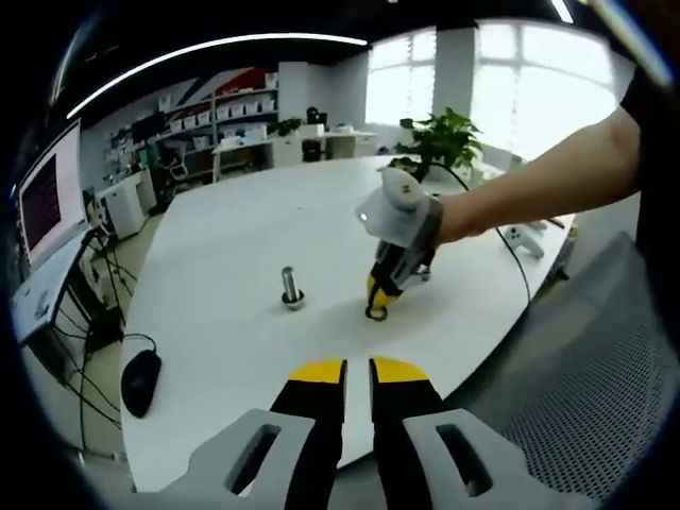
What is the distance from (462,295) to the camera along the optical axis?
1.201ft

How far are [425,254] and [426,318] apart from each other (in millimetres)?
122

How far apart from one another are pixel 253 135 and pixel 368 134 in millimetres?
1747

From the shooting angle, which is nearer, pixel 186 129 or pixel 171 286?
pixel 171 286

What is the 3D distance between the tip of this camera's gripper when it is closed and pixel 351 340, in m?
0.180

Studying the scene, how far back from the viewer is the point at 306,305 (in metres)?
0.342

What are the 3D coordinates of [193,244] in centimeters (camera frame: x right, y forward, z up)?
(-41.5, 47.1, 3.6)

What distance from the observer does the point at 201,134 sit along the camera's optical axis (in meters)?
3.491

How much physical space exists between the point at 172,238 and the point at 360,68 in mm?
4779

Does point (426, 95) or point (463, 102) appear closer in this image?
point (463, 102)

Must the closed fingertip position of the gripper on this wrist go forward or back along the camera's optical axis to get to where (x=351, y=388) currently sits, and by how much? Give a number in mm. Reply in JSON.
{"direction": "forward", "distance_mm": 113}

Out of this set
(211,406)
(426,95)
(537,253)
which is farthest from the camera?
(426,95)

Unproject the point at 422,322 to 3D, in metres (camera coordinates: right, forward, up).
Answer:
(0.102, 0.321, -0.096)

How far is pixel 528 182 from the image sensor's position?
0.638 feet

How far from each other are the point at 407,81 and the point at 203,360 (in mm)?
3910

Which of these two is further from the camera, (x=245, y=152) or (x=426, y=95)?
(x=245, y=152)

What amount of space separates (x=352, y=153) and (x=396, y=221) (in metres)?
3.409

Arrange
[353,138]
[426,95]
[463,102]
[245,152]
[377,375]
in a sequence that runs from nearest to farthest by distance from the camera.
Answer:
[377,375] → [463,102] → [426,95] → [353,138] → [245,152]

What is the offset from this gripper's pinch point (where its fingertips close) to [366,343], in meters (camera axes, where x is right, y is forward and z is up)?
(0.018, 0.166, -0.065)

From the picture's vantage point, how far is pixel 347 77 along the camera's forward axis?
373.4 centimetres

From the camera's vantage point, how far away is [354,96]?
3.800 m

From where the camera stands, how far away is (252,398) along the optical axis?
212mm

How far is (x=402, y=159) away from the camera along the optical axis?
0.910 metres

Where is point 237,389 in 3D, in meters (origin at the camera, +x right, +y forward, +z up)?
(-0.147, 0.218, -0.163)

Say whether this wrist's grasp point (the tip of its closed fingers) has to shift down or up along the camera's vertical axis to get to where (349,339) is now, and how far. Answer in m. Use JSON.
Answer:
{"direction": "down", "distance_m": 0.060}

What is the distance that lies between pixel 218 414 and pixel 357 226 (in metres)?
0.487

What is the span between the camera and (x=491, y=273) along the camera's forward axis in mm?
419
